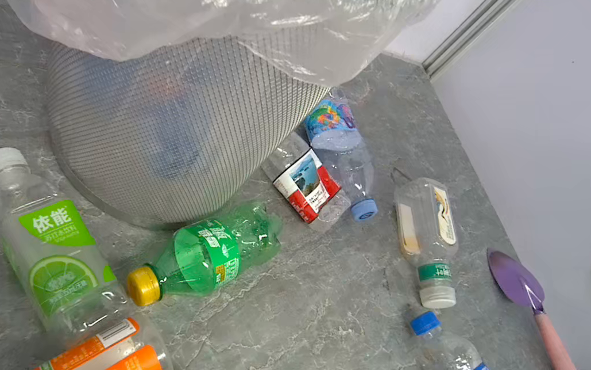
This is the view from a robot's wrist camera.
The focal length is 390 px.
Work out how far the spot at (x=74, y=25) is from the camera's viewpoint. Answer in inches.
7.3 inches.
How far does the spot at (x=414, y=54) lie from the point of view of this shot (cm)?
94.0 centimeters.
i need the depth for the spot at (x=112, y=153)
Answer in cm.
28.4 centimeters.
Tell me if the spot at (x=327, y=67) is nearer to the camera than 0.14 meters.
No.
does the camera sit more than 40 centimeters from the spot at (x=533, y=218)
Yes.
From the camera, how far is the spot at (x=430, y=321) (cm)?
48.4 centimeters.
